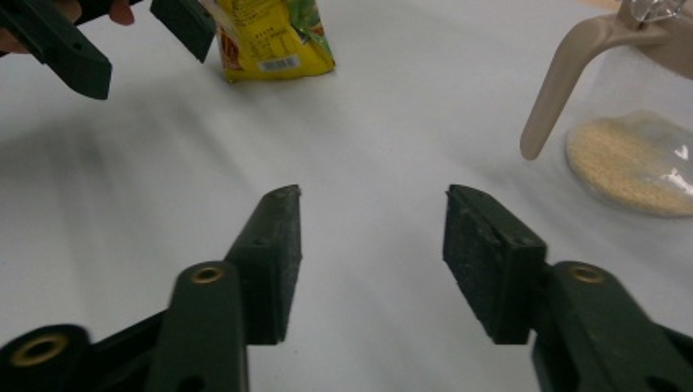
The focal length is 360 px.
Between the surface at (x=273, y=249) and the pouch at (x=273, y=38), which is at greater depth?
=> pouch at (x=273, y=38)
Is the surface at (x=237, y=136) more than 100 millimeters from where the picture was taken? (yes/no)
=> yes
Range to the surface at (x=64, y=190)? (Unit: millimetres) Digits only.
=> 262
